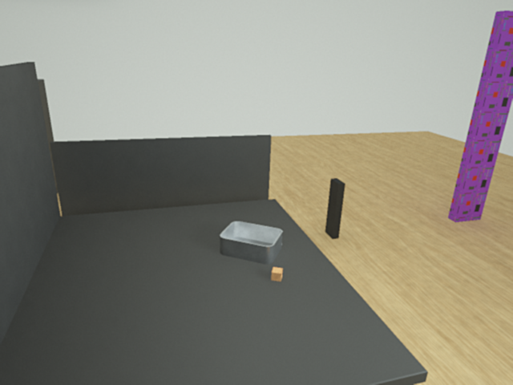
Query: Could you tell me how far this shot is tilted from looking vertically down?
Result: 69 degrees
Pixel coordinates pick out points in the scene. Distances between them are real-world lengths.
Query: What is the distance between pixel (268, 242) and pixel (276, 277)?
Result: 21.0 cm
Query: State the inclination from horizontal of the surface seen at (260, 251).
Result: 90 degrees
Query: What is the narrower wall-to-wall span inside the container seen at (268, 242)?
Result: 11.9 cm
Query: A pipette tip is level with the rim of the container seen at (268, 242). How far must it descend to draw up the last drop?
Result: 5.5 cm
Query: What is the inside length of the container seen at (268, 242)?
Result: 16.2 cm
